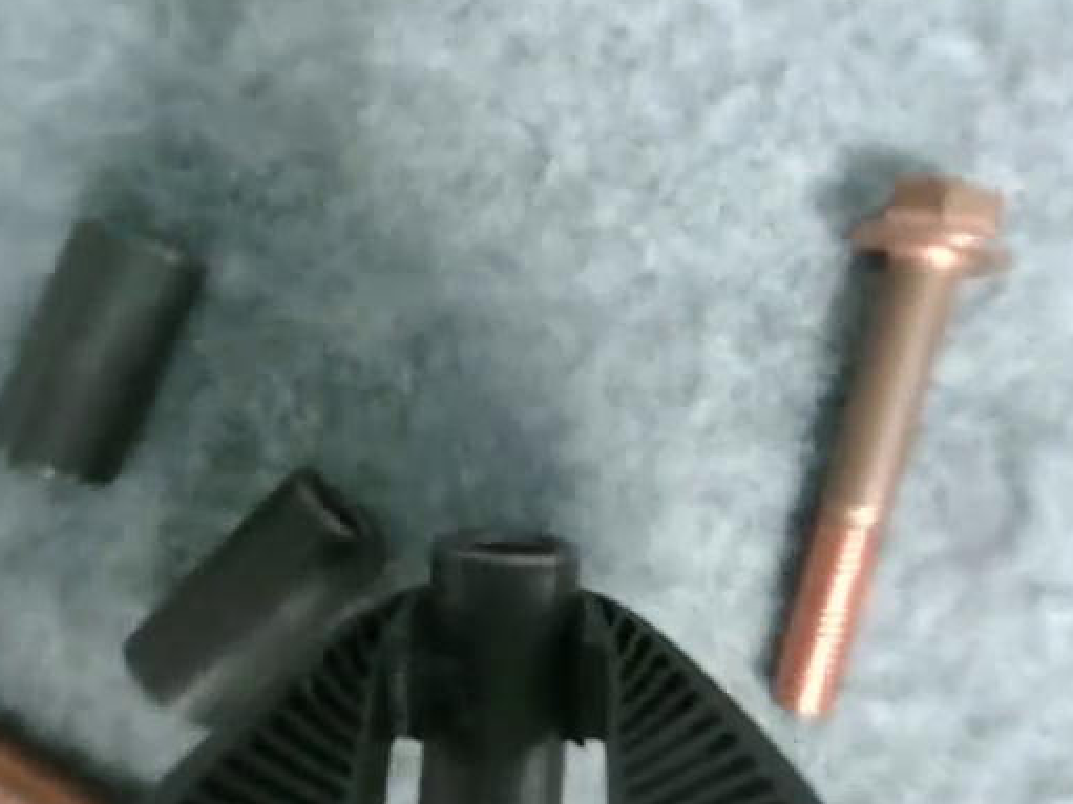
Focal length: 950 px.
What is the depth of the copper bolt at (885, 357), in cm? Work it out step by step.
Physical size ≈ 6.6 cm
Edge pixels: (772, 648), (955, 179)
Size in the image = √((955 − 772)² + (648 − 179)²) = 503 px
Depth = focal length × physical size / size in the image = 950 × 6.6 / 503 = 12.5 cm
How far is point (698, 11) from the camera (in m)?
0.131
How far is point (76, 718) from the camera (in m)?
0.135
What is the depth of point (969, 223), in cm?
11.8
